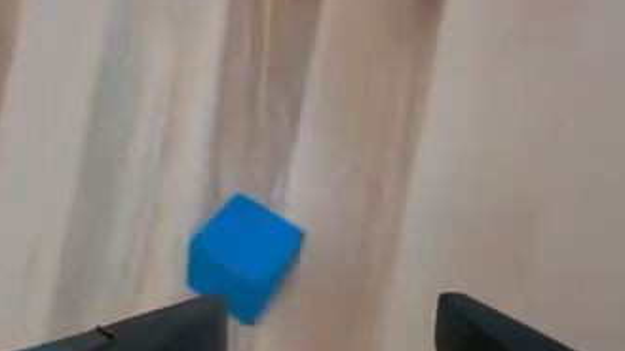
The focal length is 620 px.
camera-to-spot at pixel (240, 8) distance (metres) = 0.239
depth of the spot at pixel (65, 281) (metres) = 0.241
nearer the camera, the spot at pixel (589, 175) or the spot at pixel (88, 215) = spot at pixel (589, 175)
the spot at pixel (348, 147) distance from viewpoint (metres) = 0.224
